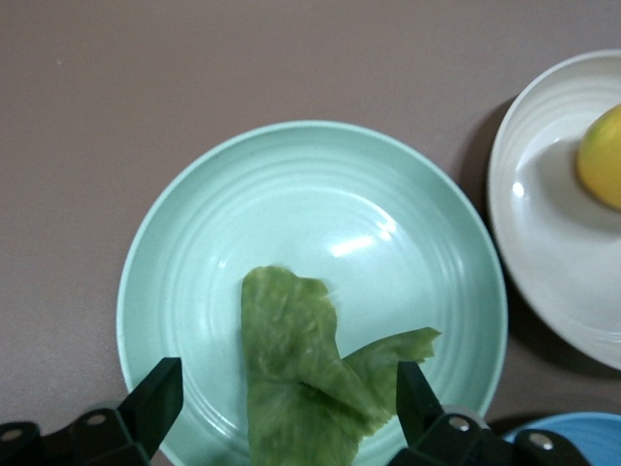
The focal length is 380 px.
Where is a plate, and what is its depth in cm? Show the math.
Pixel: (557, 237)
Opposite edges: (554, 66), (554, 330)
Span in the image = 330 - 66 = 264 px
Real span ≈ 15.5 cm
Depth = focal length · real span / span in the image = 380 · 15.5 / 264 = 22.3 cm
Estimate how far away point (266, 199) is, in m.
0.211
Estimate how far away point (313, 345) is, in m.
0.191
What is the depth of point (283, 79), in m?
0.237
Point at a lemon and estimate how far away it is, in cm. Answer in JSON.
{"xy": [600, 146], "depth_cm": 21.5}
